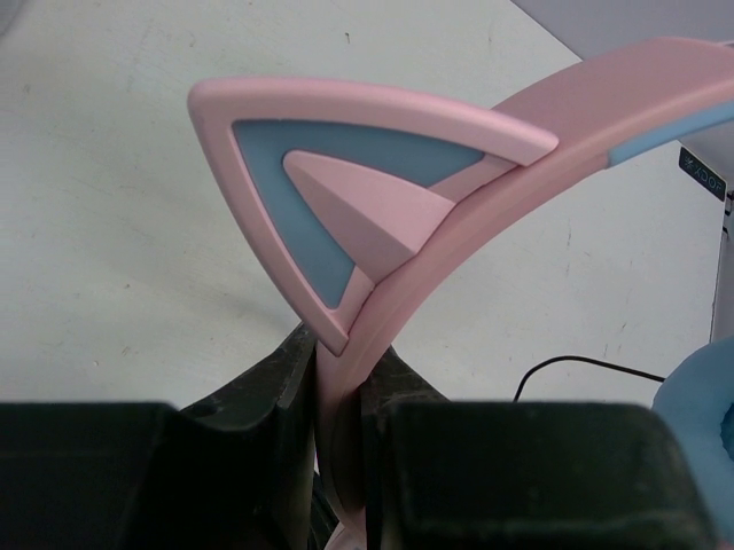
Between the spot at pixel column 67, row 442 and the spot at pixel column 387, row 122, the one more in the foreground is the spot at pixel column 67, row 442.
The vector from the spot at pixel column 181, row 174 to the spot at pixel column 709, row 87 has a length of thirteen inches.
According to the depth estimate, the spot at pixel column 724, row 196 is twenty-six inches from the camera.
